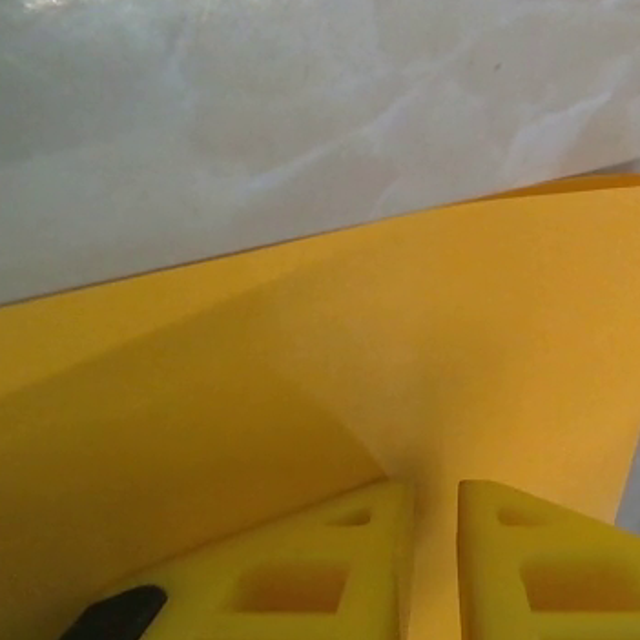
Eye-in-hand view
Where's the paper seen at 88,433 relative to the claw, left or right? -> Left
